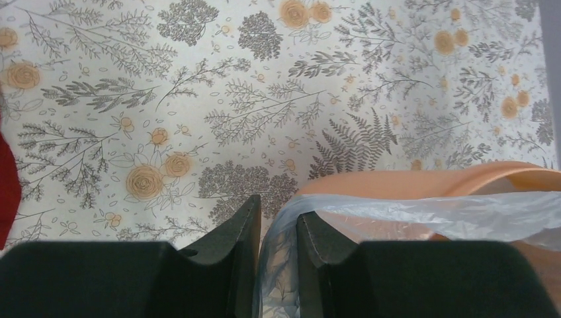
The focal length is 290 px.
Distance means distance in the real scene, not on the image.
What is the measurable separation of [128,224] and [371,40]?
0.408 meters

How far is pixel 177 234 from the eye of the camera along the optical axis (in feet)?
1.106

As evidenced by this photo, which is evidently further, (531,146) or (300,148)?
(531,146)

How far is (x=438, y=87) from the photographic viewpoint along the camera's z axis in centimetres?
45.8

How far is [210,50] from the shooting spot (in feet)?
1.140

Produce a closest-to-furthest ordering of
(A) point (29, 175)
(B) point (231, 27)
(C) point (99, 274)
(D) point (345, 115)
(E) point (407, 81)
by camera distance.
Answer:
(C) point (99, 274) < (A) point (29, 175) < (B) point (231, 27) < (D) point (345, 115) < (E) point (407, 81)

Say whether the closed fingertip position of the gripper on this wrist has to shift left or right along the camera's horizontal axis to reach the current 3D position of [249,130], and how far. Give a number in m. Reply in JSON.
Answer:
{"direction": "left", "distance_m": 0.040}

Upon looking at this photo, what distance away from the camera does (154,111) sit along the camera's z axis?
32.9 centimetres

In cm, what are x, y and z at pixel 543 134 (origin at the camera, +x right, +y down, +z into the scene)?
(50.0, -5.3, 53.8)

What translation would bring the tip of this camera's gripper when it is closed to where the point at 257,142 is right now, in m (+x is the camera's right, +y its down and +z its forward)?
(-0.029, -0.044, 0.217)

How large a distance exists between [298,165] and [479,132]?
0.340 m

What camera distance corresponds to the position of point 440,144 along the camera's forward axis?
460 mm

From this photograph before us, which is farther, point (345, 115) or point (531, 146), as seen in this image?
point (531, 146)

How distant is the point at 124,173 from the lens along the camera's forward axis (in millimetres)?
320

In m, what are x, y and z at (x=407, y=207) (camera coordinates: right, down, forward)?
(0.061, 0.022, 0.138)

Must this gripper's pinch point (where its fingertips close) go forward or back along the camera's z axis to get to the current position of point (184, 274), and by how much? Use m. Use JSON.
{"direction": "back", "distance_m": 0.107}

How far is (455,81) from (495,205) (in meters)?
0.406

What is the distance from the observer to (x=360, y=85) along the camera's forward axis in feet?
1.355

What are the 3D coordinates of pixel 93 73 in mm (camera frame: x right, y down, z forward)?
(-207, -98, 309)

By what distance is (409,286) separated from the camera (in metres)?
0.031

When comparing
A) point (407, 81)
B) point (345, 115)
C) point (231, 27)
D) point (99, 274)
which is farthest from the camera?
point (407, 81)

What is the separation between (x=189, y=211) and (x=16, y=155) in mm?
182

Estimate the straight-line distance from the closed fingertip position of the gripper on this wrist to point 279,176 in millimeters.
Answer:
227

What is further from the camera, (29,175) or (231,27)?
(231,27)

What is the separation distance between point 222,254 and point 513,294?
0.057 m

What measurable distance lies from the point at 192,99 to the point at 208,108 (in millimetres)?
21

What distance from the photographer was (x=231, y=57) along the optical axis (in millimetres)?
355
